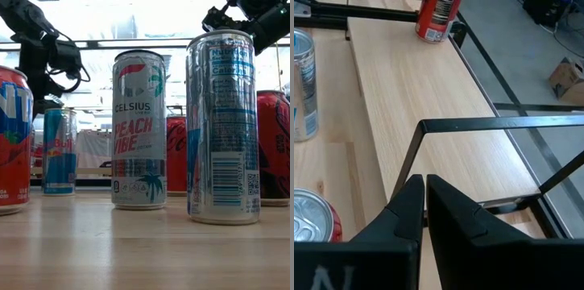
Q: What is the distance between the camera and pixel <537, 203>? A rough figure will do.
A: Approximately 369 mm.
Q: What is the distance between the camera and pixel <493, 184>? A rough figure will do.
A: Approximately 329 mm.
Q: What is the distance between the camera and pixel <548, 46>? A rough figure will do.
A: Approximately 2884 mm.
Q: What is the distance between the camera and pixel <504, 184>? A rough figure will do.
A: Approximately 336 mm.
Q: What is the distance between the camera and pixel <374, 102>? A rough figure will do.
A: Approximately 356 mm.
